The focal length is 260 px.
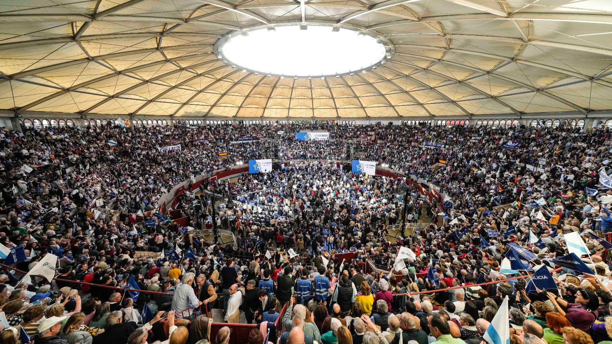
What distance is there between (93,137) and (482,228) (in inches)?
1454

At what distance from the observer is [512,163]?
966 inches

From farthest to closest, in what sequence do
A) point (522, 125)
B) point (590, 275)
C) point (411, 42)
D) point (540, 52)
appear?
point (522, 125), point (411, 42), point (540, 52), point (590, 275)

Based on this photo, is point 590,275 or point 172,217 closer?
point 590,275

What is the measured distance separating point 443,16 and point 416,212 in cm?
1661

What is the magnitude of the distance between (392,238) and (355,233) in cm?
455

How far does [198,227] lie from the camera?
69.8ft

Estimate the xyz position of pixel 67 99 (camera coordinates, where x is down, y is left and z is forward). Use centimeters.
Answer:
(-751, 2470, 2670)

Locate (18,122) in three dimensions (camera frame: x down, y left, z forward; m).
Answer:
(-4.89, 28.52, 25.55)

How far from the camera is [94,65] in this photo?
2055cm

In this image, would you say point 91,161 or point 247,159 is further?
point 247,159

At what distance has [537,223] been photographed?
1303cm

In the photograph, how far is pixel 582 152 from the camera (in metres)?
19.9

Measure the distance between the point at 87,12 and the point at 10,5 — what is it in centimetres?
278

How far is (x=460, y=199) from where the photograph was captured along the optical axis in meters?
23.5

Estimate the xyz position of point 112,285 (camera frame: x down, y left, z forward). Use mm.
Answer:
(3261, 5534, 7371)

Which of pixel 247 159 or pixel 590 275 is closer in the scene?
pixel 590 275

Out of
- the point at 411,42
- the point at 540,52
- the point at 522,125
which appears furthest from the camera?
the point at 522,125

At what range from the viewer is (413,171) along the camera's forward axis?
3606 centimetres

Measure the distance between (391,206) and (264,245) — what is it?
1269 cm

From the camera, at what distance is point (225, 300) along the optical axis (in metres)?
7.31

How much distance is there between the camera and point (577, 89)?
21656 mm

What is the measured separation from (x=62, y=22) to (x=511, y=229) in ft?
82.9
